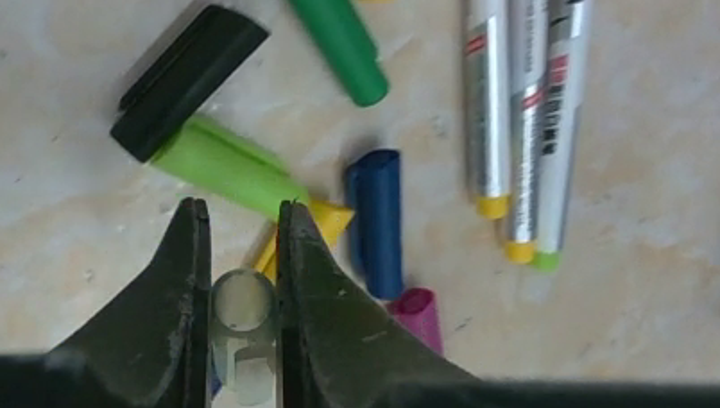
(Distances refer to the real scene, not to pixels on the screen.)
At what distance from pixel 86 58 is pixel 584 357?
207 millimetres

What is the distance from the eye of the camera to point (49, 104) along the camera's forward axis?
16.0cm

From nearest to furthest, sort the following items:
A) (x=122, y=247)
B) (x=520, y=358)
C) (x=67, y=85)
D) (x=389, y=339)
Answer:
(x=389, y=339) < (x=67, y=85) < (x=122, y=247) < (x=520, y=358)

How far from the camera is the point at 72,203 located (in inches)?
6.75

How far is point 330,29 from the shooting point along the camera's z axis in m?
0.180

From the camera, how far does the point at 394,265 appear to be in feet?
0.710

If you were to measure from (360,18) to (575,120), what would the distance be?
0.247 ft

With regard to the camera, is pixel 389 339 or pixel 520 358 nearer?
pixel 389 339

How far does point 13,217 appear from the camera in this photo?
0.542 feet

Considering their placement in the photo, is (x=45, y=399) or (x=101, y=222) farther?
(x=101, y=222)

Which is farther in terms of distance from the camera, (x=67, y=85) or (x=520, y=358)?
(x=520, y=358)

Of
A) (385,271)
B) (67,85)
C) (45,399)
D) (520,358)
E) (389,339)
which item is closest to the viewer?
(45,399)

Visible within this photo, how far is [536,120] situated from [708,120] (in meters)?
0.089

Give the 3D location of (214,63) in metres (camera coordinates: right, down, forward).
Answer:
(-0.032, -0.031, 0.166)

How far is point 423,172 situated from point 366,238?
0.088 ft

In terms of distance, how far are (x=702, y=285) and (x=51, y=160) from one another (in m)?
0.248

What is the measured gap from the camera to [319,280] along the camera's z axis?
4.11 inches

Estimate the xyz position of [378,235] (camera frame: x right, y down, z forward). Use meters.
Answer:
(0.004, 0.008, 0.210)

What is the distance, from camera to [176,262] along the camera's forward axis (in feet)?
0.353

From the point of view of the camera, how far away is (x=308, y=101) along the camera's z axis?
0.639ft

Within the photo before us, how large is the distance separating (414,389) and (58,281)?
0.506ft

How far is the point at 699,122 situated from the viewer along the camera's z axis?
27.8 centimetres

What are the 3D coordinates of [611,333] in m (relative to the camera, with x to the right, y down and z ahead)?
(0.087, 0.045, 0.294)
